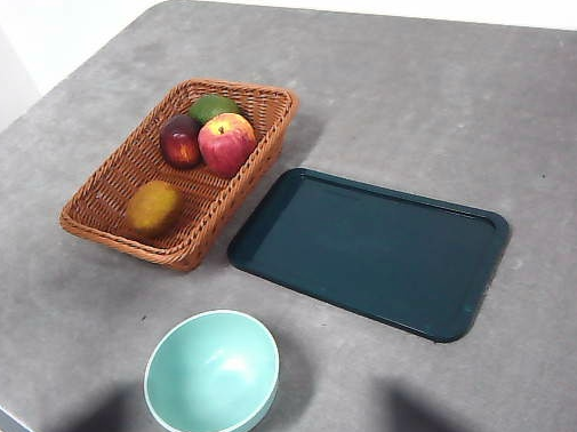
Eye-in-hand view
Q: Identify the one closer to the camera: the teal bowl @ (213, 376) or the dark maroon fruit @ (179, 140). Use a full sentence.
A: Of the teal bowl @ (213, 376) and the dark maroon fruit @ (179, 140), the one in front from the camera's view is the teal bowl.
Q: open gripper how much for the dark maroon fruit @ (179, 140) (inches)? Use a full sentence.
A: Width-wise, the dark maroon fruit @ (179, 140) comes in at 1.9 inches.
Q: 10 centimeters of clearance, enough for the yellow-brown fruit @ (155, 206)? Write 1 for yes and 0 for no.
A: 1
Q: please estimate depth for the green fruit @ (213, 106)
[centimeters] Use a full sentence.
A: Along the camera's viewing axis, the green fruit @ (213, 106) is 66.2 centimeters out.
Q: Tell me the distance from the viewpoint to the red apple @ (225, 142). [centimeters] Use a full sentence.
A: The red apple @ (225, 142) appears at a camera distance of 60.6 centimeters.
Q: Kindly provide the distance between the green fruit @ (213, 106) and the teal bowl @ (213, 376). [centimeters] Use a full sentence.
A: From the green fruit @ (213, 106) to the teal bowl @ (213, 376) it is 35.8 centimeters.
